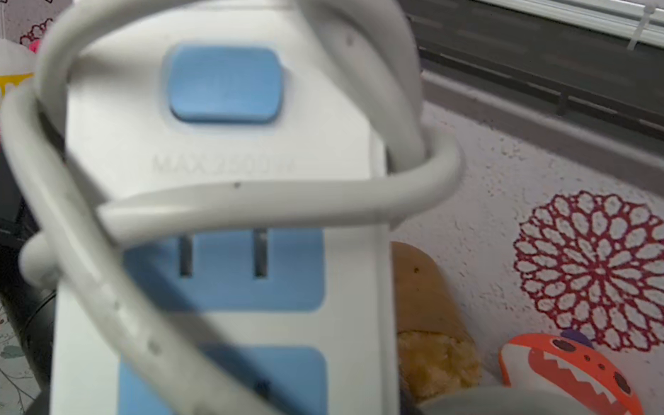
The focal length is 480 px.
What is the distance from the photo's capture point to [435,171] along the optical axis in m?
0.082

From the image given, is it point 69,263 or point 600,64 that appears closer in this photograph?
point 69,263

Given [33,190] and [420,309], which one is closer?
[33,190]

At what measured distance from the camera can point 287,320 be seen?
0.262ft

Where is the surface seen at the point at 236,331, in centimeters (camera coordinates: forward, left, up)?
(7.8, 1.6, -1.8)

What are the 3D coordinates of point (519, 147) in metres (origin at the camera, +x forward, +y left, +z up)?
(0.631, -0.214, 0.072)

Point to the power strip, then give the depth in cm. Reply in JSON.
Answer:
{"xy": [231, 169], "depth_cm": 7.8}

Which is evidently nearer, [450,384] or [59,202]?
[59,202]

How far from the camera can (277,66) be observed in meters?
0.079

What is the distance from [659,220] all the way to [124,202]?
623 mm

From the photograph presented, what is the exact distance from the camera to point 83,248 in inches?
2.61

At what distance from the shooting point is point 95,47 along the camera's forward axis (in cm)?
7.4

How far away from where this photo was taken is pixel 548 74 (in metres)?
0.504

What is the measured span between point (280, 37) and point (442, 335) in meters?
0.507

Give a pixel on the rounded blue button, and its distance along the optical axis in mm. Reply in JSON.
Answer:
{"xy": [225, 85], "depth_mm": 77}

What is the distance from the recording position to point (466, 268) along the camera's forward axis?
0.720 meters

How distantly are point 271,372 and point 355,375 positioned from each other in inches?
0.52

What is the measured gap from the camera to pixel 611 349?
2.131 ft
